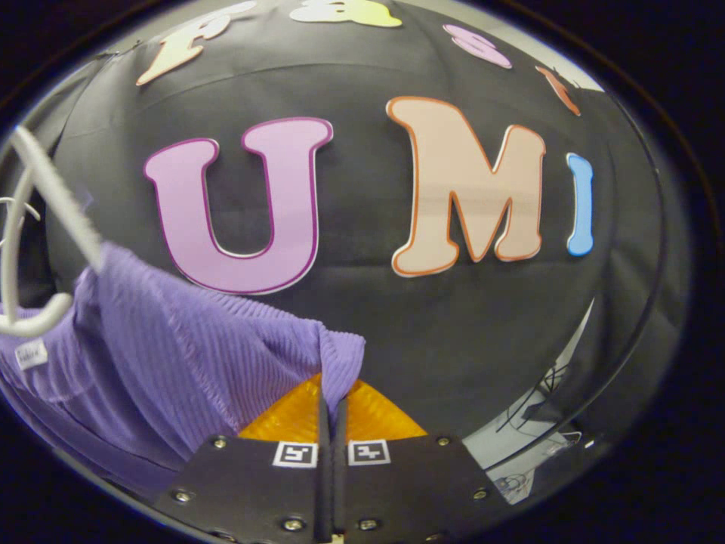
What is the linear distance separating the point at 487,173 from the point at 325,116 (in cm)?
25.2

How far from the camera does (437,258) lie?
34.5 centimetres

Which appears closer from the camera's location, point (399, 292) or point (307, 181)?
point (307, 181)

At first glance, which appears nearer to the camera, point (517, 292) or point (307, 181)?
point (307, 181)

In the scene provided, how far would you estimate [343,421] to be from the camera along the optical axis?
0.085 metres

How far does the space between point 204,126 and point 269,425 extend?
39.9 centimetres

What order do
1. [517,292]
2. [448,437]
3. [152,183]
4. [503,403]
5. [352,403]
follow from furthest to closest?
[503,403] → [517,292] → [152,183] → [352,403] → [448,437]

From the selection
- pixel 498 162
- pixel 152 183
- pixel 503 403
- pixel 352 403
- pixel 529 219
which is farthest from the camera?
pixel 503 403

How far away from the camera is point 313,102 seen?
25.3 centimetres

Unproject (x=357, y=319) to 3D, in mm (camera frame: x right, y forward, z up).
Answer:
(-6, 358, -80)

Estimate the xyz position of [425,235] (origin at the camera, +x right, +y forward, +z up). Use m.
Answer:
(0.089, 0.328, 0.057)

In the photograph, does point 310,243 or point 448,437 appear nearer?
point 448,437

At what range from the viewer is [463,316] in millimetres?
395

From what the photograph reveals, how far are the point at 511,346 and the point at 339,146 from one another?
0.558m

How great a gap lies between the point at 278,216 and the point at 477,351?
45.7cm

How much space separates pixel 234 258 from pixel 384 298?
8.84 inches

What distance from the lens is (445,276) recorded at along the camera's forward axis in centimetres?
36.3

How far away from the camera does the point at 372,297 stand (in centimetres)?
35.2

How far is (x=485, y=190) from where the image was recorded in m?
0.318

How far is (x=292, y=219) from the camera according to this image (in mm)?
301

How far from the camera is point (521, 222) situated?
0.356 m

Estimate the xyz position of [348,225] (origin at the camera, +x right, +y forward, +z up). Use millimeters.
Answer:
(-17, 315, 69)

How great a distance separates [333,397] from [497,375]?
1.843 feet
